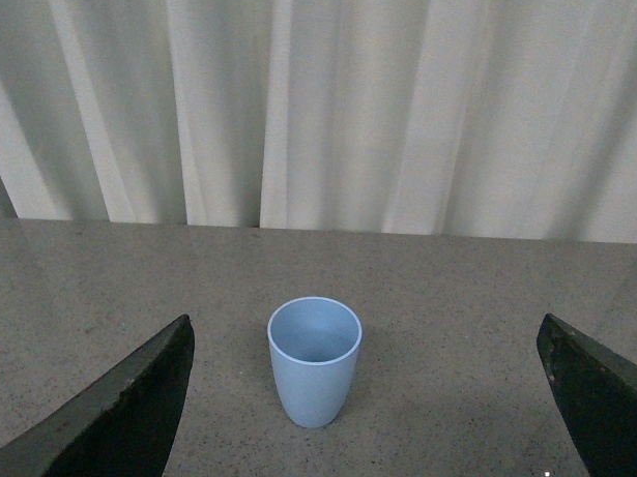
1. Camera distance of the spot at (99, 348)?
approx. 456 mm
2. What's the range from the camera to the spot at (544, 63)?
approx. 527 mm
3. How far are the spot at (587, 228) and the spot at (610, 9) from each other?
approx. 322 mm
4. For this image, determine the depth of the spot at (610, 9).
approx. 493 mm
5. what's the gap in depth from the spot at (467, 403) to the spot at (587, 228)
approx. 265 mm
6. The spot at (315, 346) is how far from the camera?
approx. 400 mm
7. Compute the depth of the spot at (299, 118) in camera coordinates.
approx. 583 mm
